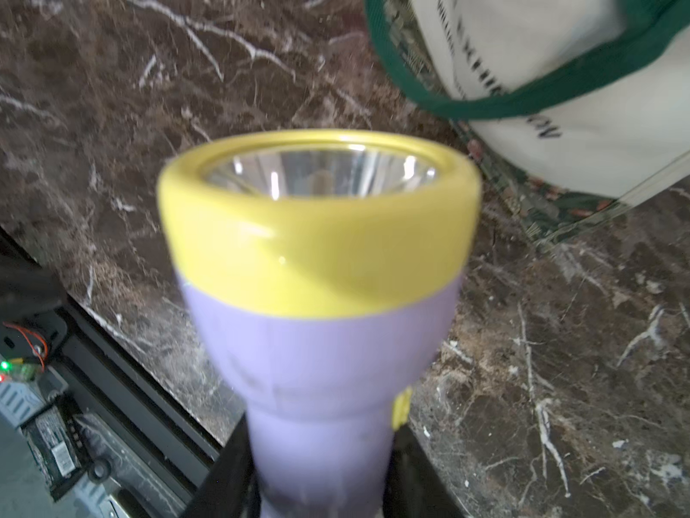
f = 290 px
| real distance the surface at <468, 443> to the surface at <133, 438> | 34.2 cm |
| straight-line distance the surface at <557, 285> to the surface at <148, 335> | 43.3 cm |
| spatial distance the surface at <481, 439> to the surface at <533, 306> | 13.3 cm |
